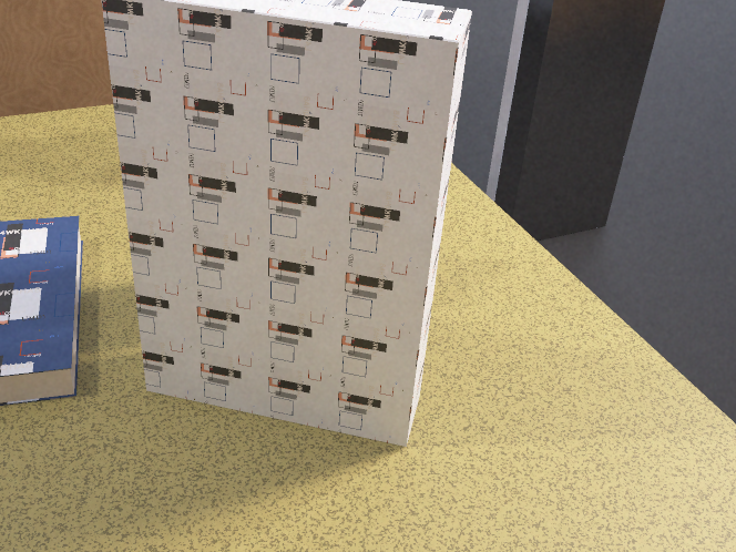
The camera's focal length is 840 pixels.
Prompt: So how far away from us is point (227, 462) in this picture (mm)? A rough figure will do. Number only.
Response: 582

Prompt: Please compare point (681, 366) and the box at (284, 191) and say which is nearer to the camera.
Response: box at (284, 191)

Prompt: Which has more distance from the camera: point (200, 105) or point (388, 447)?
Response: point (388, 447)

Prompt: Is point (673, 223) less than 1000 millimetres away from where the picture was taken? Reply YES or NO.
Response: NO

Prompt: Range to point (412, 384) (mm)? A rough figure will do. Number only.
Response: 569

